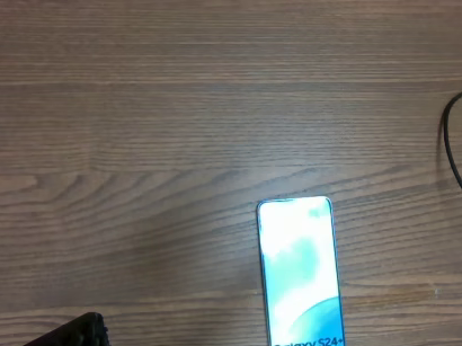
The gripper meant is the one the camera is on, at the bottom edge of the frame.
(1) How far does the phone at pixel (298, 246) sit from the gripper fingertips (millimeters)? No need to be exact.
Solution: 270
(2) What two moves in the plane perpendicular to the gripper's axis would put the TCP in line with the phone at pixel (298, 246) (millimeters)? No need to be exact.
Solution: right by 13 / down by 126
